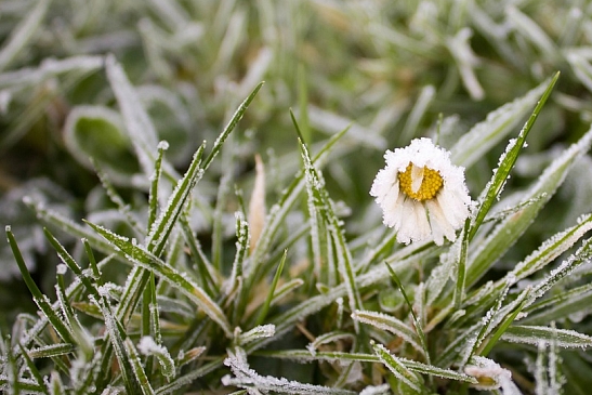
Relative to the camera, the broad green leaf near (167, 275) sits at a depth of 6.9 inches.
Between the green leaf near (509, 162) and pixel (58, 21), the nearer to the camera turns out to be the green leaf near (509, 162).
The image puts pixel (392, 53) at a depth of 10.1 inches.
